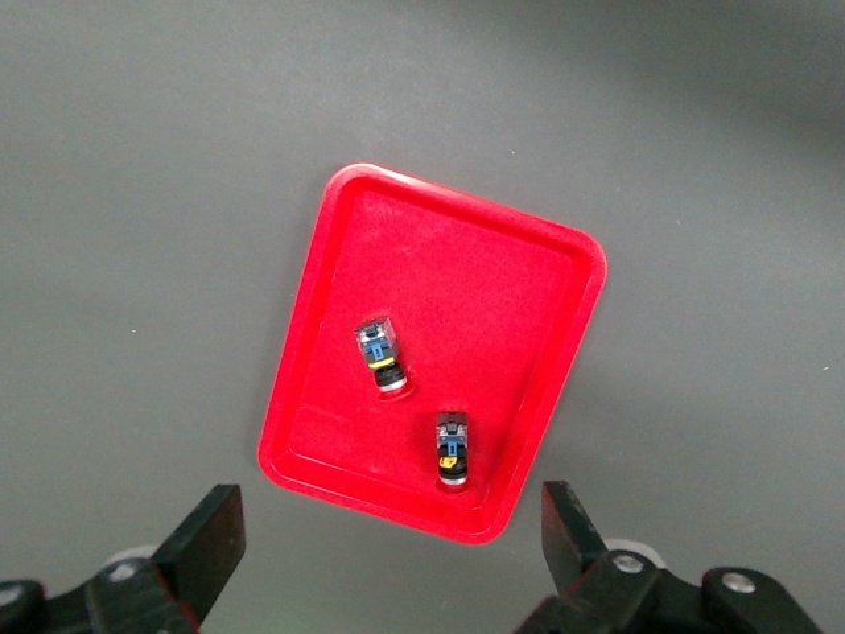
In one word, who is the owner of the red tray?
Unknown
In the gripper's own coordinates, how far up or down is the red tray at [474, 278] from its approach axis? Give it in cm.
It's 7.6 centimeters up.
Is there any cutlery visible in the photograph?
No, there is none.
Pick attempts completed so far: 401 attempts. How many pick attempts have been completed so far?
A total of 401 pick attempts have been completed so far.
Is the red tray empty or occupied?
Occupied.
Left or right of the gripper: the red tray at [474, 278]?
Right, no doubt.
So how far away from us is the red tray at [474, 278] in this picture? Give it in cm.
49.4 centimeters.
